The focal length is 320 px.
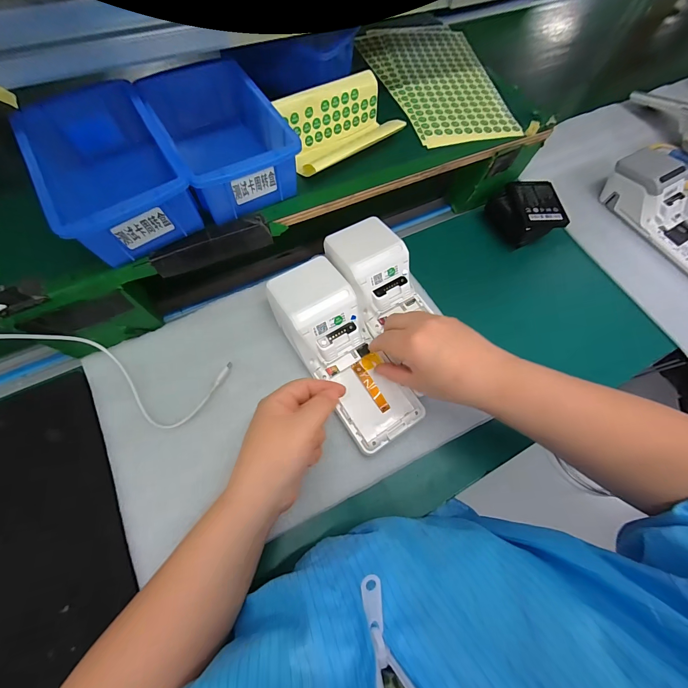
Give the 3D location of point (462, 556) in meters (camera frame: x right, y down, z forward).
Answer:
(0.075, 0.134, 0.199)

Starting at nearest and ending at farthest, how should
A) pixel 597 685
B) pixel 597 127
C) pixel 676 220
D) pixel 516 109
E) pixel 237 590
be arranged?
pixel 597 685
pixel 237 590
pixel 676 220
pixel 597 127
pixel 516 109

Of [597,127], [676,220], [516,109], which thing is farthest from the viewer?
[516,109]

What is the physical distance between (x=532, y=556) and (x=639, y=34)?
155.0 cm

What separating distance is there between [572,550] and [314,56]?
48.0cm

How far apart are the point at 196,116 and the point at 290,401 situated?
29.9 centimetres

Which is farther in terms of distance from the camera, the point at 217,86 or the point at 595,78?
the point at 595,78

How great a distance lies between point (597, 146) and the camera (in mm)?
521

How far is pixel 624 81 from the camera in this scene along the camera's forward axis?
1037 millimetres

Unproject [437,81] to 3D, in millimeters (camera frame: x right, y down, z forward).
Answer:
(119, -332, 398)

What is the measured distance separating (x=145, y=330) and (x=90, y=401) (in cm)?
8.7

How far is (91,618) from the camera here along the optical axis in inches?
9.80

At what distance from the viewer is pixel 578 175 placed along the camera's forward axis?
0.50 meters

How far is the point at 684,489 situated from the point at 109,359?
0.49 m

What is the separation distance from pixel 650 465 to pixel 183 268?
0.39 meters

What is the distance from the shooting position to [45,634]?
0.24 meters

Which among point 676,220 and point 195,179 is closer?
point 195,179

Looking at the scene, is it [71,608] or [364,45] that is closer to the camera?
[71,608]

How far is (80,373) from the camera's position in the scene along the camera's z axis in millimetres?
325

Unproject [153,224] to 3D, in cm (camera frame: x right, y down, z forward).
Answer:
(-15.2, -9.5, 25.1)

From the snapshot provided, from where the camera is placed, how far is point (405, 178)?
34.0cm

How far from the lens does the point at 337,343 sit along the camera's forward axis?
32.3 centimetres

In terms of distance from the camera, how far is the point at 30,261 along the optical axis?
26.9 centimetres
